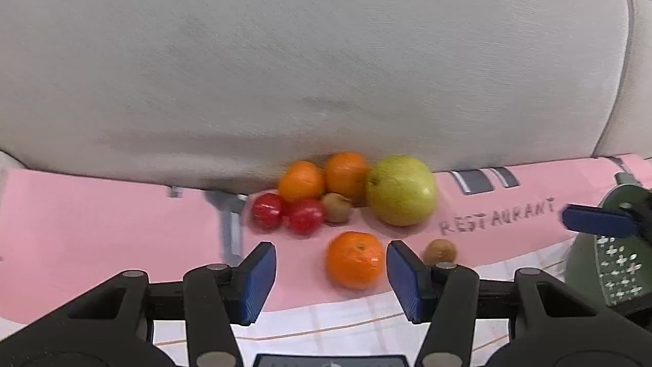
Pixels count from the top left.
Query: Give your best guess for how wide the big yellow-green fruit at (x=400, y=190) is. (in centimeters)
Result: 6.5
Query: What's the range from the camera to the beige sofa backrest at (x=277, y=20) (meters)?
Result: 0.290
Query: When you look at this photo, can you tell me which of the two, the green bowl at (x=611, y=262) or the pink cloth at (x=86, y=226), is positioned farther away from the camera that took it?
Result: green bowl
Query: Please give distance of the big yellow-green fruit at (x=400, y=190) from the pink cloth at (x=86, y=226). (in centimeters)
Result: 26.1
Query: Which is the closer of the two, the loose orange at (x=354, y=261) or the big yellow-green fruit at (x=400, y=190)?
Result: loose orange
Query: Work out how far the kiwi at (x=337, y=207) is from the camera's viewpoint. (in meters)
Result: 0.327
